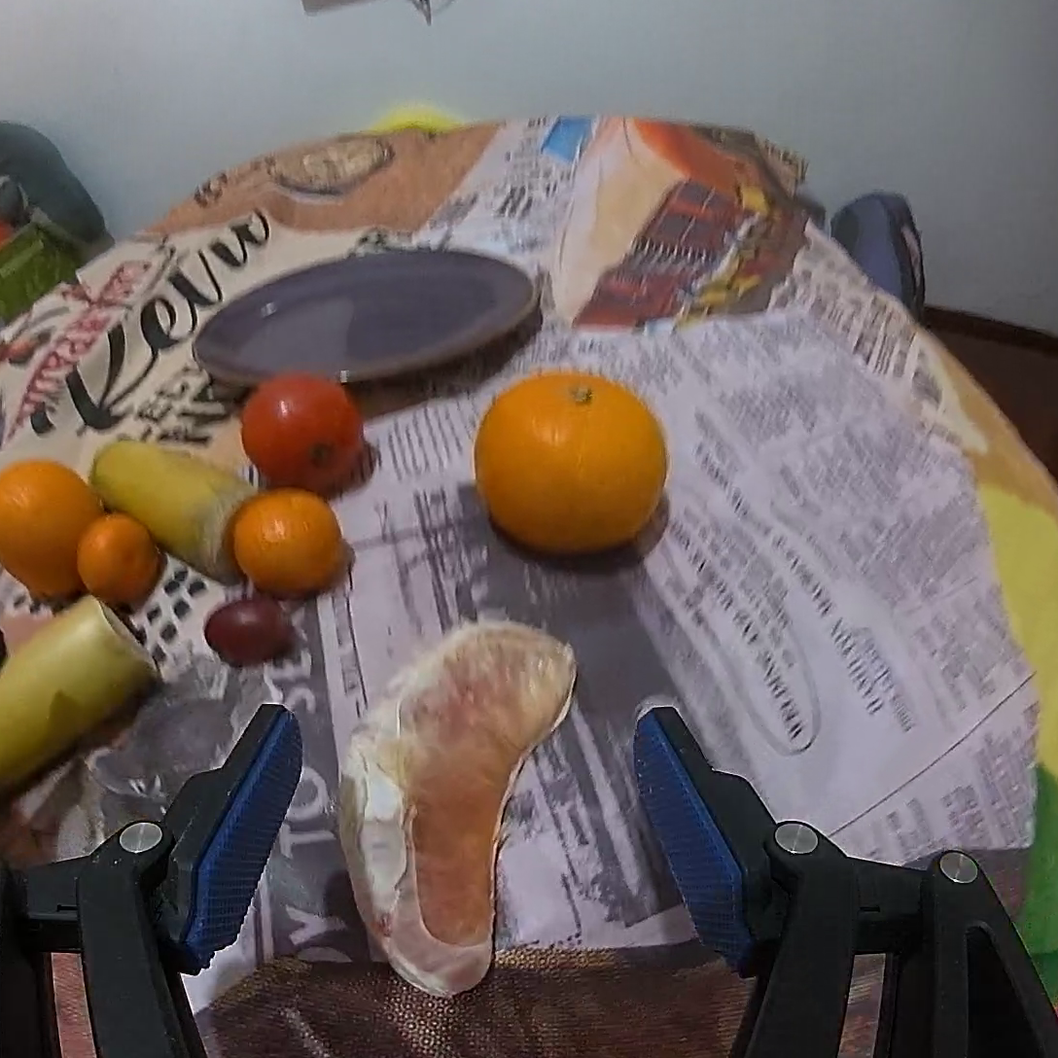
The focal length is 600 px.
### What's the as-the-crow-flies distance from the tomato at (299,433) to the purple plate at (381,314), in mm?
149 mm

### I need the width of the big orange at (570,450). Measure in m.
0.064 m

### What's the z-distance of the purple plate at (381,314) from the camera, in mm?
327 mm

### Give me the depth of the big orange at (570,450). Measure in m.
0.179 m

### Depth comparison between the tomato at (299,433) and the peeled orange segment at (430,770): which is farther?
the tomato

